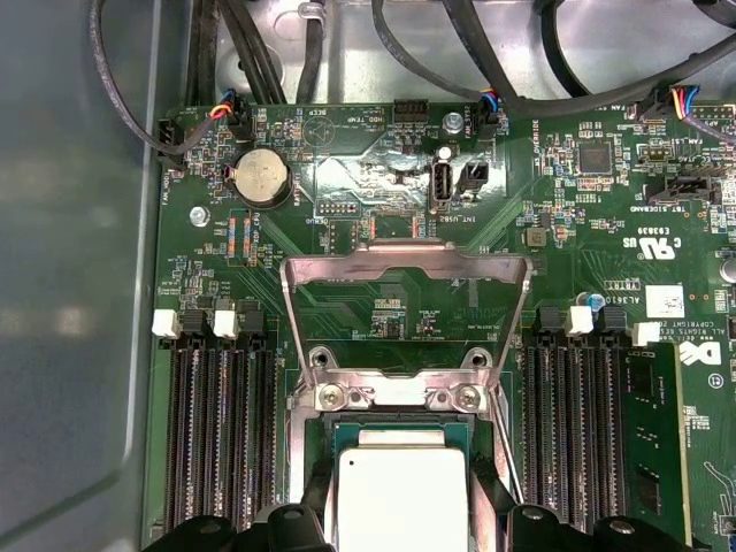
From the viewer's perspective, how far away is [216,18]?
0.19m

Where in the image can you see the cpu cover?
(408, 266)

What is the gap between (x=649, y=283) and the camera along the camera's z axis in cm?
16.1

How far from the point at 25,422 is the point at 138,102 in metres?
0.11

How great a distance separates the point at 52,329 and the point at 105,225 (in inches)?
1.50

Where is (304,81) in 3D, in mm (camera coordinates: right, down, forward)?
(-26, -84, 188)

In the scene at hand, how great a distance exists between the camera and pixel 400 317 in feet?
0.54

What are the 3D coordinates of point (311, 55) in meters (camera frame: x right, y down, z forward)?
(-0.023, -0.096, 0.191)

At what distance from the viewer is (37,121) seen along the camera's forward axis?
0.380 ft

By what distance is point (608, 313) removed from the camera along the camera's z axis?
0.14 m

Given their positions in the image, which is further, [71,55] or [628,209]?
[628,209]

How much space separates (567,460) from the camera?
0.15 meters

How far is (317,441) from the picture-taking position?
0.521ft

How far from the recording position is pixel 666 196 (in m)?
0.16

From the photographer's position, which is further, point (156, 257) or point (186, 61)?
point (186, 61)

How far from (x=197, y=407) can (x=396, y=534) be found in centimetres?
8.0

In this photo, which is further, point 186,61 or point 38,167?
point 186,61

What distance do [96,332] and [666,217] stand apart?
0.648 feet
